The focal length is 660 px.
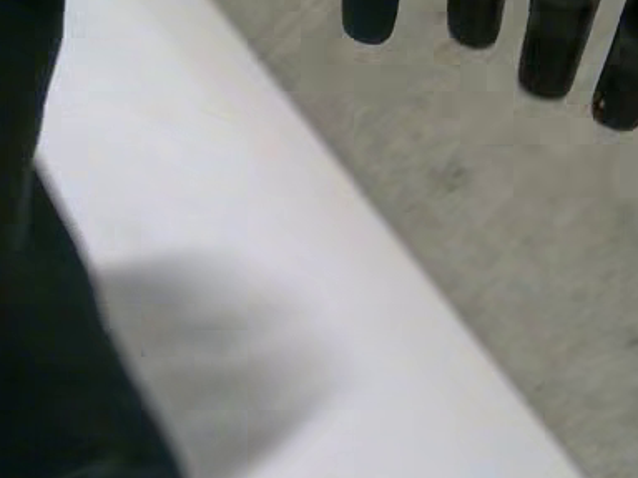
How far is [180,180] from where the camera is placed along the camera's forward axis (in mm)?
410

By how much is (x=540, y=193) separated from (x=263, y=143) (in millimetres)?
231

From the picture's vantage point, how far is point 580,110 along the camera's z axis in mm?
521

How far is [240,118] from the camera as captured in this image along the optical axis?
51.3 cm

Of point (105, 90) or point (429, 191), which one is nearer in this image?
point (105, 90)

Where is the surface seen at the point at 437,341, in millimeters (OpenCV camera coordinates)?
(94, 81, 513)

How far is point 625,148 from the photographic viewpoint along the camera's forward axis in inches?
20.11

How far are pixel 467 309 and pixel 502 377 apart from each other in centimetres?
6.6

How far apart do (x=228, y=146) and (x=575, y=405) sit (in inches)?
14.01

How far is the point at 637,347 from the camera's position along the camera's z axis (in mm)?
517

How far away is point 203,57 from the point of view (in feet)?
1.774

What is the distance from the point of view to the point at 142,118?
42.3cm

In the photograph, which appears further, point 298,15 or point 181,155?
point 298,15

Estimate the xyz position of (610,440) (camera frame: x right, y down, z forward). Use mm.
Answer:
(245, 170, 530)

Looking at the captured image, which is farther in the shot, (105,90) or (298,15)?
(298,15)

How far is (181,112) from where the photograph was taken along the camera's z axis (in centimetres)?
46.1

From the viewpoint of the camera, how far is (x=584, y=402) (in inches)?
21.12

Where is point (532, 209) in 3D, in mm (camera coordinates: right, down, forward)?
(178, -24, 541)

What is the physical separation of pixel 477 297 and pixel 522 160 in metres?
0.123

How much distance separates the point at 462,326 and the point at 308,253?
0.181 m

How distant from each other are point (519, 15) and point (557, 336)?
26.6cm
